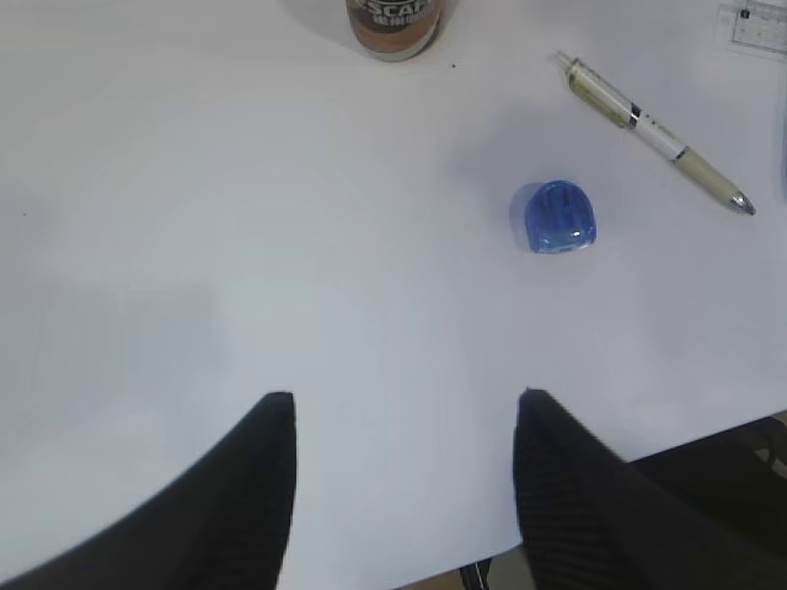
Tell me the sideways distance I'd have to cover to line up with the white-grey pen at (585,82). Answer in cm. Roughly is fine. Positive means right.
11
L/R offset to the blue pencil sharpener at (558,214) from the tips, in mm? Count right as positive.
89
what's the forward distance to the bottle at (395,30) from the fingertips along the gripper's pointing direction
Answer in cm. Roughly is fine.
26
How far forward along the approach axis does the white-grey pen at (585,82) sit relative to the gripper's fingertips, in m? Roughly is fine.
0.28
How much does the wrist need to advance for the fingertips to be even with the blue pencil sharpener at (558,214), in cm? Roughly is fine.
23
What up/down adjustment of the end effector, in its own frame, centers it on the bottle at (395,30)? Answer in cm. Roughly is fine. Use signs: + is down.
-8
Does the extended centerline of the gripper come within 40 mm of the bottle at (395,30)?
no
